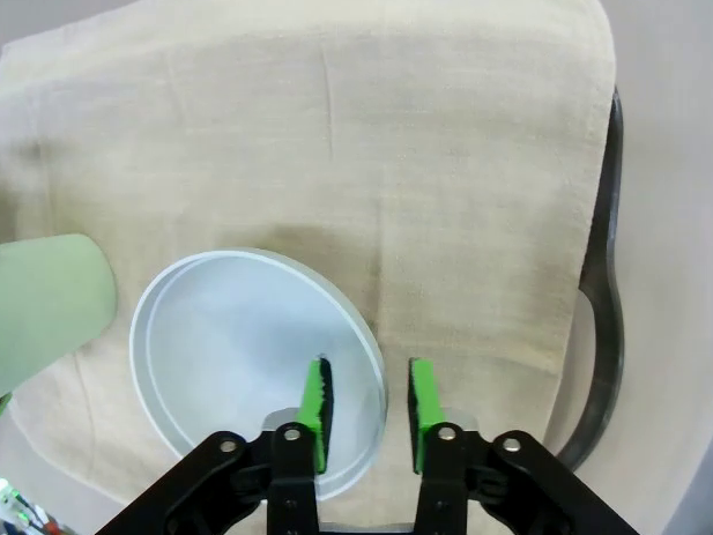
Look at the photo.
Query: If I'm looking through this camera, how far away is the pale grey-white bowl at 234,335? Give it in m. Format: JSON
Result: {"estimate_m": 0.18}
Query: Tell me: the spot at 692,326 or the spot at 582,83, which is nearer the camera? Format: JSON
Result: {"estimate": "spot at 582,83"}
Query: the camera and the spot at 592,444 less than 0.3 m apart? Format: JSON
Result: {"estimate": true}
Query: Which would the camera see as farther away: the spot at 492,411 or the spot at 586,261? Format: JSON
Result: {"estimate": "spot at 492,411"}
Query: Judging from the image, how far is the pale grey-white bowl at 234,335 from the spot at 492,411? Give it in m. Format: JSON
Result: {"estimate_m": 0.12}
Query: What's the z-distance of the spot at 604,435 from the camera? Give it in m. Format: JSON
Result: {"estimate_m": 0.19}
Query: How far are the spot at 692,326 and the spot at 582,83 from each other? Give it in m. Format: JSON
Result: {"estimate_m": 0.13}
